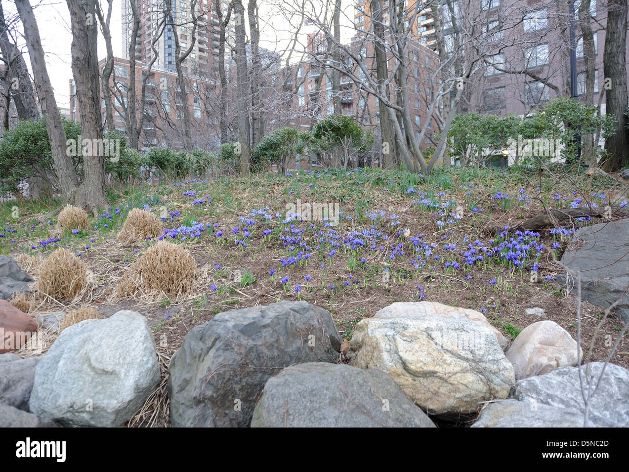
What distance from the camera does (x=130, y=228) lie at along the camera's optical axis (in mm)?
5258

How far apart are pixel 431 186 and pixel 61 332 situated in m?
5.79

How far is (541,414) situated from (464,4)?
9.39 meters

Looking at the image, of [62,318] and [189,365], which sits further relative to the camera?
[62,318]

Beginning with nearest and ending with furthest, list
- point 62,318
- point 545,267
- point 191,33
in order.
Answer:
point 62,318 < point 545,267 < point 191,33

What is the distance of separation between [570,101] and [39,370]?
12721mm

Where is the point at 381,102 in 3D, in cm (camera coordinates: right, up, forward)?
(169, 336, 967)

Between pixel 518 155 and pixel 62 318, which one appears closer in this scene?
pixel 62 318

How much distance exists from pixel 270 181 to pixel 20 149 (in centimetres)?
547

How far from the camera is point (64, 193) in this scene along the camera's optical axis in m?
7.47

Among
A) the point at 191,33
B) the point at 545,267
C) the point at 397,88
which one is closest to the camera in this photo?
the point at 545,267

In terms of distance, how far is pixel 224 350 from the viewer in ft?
8.07

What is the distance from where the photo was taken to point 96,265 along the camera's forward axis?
462cm

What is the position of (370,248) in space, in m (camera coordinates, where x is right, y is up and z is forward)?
(0.69, -0.16, 4.71)

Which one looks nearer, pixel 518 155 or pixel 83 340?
pixel 83 340

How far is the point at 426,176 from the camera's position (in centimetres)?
737

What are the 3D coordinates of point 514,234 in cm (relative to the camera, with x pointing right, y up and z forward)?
(252, 2, 483)

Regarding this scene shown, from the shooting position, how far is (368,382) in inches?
86.1

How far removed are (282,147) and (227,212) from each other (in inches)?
247

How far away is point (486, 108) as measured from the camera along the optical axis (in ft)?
100

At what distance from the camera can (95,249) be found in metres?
5.11

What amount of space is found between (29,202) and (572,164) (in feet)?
45.5

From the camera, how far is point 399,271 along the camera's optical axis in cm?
424
